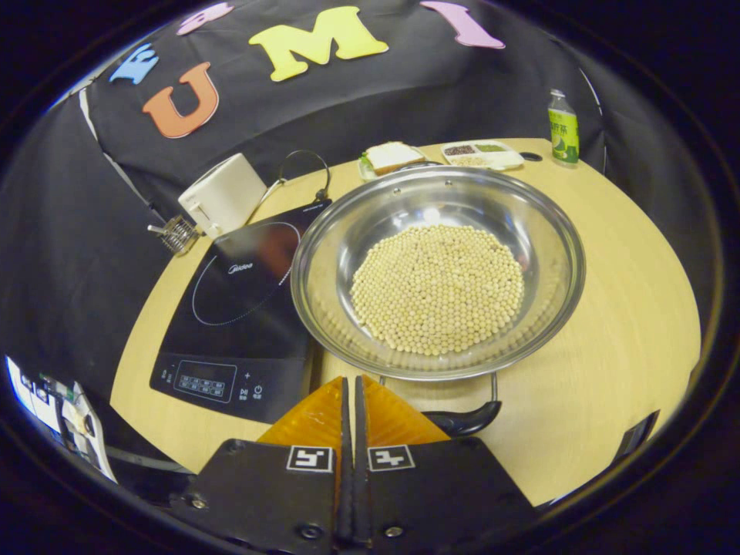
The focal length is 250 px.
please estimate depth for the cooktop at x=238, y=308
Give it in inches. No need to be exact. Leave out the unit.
11
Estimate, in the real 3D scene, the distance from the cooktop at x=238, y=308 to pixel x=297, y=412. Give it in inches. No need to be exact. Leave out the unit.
9
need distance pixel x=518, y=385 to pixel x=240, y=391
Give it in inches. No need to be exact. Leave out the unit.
10
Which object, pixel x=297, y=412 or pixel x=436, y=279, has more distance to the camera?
pixel x=436, y=279
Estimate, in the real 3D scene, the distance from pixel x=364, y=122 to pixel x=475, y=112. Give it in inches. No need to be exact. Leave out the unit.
14
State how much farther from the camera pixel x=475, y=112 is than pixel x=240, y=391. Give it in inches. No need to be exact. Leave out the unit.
14
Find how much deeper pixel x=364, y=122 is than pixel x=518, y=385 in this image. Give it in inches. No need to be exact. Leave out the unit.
17
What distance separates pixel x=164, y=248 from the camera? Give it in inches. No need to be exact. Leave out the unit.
31
